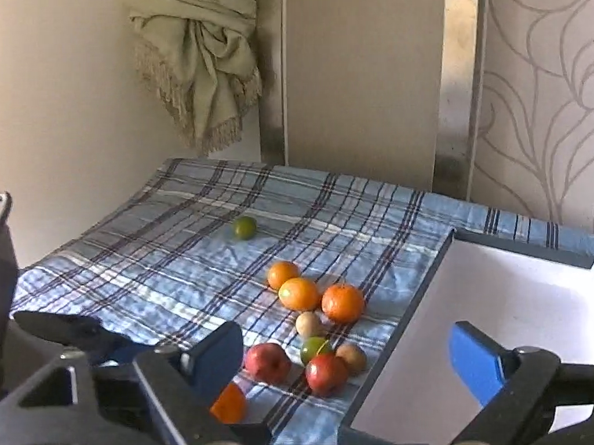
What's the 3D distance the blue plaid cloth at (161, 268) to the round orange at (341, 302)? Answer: about 220 mm
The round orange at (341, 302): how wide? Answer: about 39 mm
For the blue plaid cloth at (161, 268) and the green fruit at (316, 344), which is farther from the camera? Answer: the blue plaid cloth
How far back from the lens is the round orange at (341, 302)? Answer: about 377 mm
